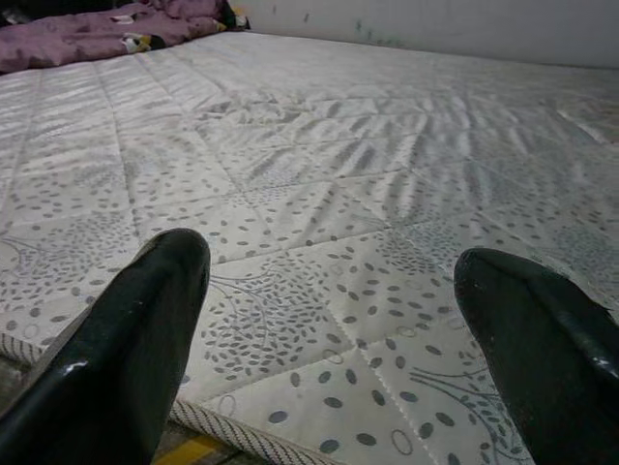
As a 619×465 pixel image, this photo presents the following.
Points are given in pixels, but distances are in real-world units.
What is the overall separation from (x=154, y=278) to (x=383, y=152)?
0.45 m

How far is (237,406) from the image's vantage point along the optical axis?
190 millimetres

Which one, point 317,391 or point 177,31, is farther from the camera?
point 177,31

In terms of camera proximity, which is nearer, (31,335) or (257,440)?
(257,440)

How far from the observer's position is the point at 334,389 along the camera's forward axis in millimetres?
201

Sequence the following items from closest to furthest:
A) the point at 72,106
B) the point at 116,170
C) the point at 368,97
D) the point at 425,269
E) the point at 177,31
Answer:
the point at 425,269 < the point at 116,170 < the point at 72,106 < the point at 368,97 < the point at 177,31

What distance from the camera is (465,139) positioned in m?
0.56

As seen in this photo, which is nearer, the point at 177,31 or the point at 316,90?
the point at 316,90

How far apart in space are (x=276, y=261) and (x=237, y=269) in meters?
0.03

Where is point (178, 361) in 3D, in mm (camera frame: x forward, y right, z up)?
(81, -28, -27)

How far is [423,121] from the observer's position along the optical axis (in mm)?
614

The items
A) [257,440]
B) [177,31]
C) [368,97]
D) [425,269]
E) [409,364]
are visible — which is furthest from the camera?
[177,31]

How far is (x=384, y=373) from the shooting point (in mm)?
211

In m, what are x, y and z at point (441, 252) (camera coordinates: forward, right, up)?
(0.313, 0.103, -0.017)

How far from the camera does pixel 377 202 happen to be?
14.78 inches

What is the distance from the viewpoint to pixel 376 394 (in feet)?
0.66

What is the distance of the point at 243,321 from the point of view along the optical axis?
236 millimetres

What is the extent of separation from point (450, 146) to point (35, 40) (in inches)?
36.21

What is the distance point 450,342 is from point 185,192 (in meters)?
0.27

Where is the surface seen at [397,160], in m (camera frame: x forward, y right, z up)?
(0.474, 0.102, 0.085)

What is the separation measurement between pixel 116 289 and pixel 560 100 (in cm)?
96.6

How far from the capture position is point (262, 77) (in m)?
0.81

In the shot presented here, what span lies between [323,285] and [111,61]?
870mm
